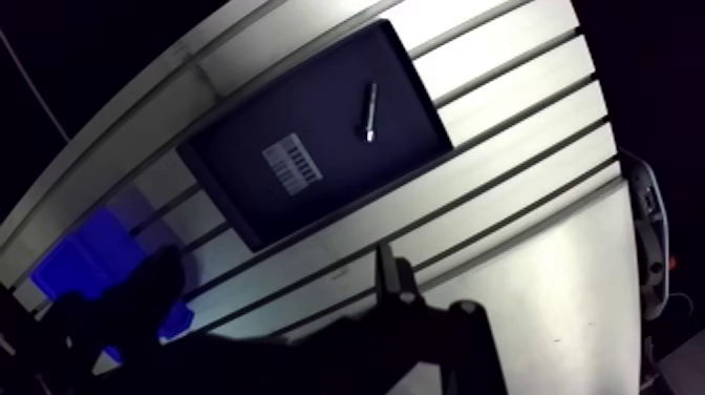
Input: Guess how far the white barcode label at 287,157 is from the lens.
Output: 35.8 centimetres from the camera.
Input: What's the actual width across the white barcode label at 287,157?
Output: 3.5 centimetres or so.
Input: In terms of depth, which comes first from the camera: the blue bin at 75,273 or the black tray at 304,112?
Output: The closer one is the black tray.
